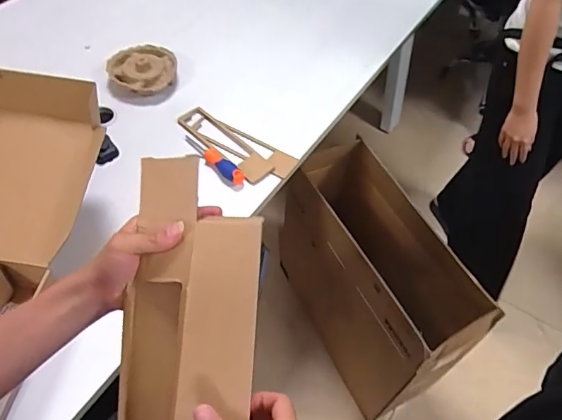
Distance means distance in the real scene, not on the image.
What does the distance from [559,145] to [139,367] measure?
123.2 cm

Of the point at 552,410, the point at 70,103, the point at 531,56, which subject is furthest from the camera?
the point at 531,56

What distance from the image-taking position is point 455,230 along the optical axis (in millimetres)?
1725

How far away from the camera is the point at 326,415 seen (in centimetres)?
141.0

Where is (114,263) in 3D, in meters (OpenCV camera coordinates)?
(-0.163, 0.053, 0.454)

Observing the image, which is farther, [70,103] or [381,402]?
[381,402]

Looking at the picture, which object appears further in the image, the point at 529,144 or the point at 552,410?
the point at 529,144

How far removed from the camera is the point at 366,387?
48.07 inches

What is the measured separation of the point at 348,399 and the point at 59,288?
3.750ft

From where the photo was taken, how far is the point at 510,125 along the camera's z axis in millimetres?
1097

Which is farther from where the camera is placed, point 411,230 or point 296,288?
point 296,288

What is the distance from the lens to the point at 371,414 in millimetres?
1311

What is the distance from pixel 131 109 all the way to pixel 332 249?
567 mm

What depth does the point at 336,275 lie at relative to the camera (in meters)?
1.146

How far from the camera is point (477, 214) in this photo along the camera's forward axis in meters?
1.611

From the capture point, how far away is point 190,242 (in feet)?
1.514

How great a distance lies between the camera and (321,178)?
132.4cm

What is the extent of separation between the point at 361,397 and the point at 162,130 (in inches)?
34.74

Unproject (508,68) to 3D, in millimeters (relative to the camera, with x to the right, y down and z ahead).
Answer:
(532, -332, 1082)

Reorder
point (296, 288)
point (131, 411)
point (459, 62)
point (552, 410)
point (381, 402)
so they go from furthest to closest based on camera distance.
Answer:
point (459, 62)
point (296, 288)
point (381, 402)
point (131, 411)
point (552, 410)

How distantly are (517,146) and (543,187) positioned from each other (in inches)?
38.57

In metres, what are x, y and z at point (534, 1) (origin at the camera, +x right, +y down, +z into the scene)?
(0.497, -0.410, 0.910)

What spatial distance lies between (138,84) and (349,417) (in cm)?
109.5
